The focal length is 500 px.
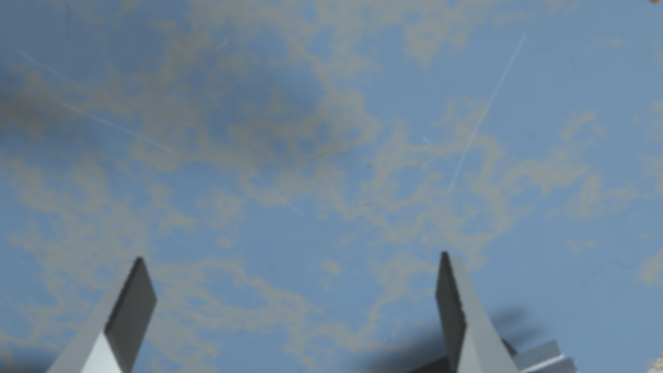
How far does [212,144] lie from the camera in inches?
5.25

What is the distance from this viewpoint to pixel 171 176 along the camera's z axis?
0.140 m

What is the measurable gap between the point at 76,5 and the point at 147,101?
0.026 m

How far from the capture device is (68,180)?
0.465ft

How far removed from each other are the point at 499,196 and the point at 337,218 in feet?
0.153

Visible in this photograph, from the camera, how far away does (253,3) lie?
11.1 cm

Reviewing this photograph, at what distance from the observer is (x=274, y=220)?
0.149 m

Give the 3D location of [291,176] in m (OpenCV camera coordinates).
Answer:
(-0.011, -0.003, 0.139)

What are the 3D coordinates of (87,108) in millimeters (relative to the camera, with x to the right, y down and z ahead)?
(-61, -20, 128)

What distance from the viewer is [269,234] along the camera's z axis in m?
0.152

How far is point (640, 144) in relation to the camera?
0.130m

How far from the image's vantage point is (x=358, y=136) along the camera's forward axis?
0.131 metres

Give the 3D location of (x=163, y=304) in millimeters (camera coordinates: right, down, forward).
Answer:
(-57, 40, 173)

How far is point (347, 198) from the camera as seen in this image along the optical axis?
0.143m
